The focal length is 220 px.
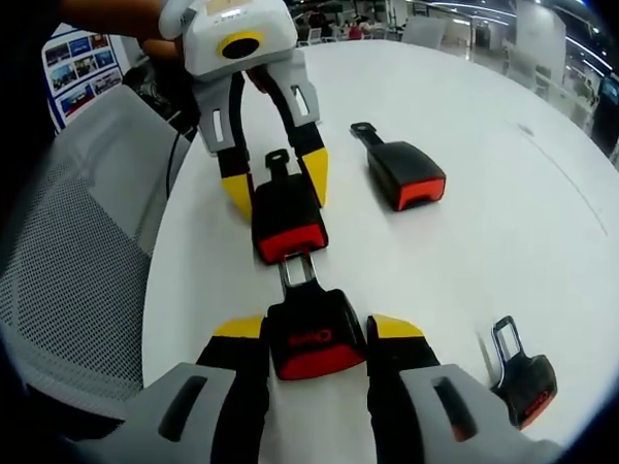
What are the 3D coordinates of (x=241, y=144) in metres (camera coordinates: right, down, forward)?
(-0.054, -0.069, 0.158)

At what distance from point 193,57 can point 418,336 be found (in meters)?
0.199

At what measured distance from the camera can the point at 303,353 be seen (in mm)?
96

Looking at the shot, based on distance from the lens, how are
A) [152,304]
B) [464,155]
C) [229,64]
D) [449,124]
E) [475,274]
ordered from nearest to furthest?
[229,64]
[475,274]
[152,304]
[464,155]
[449,124]

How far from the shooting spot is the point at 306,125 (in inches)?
6.27

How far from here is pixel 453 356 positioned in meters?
0.097

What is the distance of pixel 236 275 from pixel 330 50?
3.869 ft

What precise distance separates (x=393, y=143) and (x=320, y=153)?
82mm

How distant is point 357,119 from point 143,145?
364 millimetres

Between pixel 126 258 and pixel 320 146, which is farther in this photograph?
pixel 126 258

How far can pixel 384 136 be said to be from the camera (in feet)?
0.807

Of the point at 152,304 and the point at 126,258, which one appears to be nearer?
the point at 152,304

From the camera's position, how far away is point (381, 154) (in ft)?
0.599

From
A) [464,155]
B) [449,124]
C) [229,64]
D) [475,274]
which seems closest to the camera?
[229,64]

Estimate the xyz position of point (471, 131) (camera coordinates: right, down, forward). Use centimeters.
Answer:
(24.5, -14.8, 23.4)

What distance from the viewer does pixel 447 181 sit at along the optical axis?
0.183 meters

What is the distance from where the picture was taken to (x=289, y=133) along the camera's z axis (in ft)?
0.538

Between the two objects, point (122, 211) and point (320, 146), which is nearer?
point (320, 146)

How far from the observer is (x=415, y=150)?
0.177m

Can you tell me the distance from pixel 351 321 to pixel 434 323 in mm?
60

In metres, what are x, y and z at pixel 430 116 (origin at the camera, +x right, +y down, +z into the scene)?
(0.192, -0.182, 0.271)

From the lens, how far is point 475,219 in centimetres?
15.1

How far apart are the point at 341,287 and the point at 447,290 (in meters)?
0.075
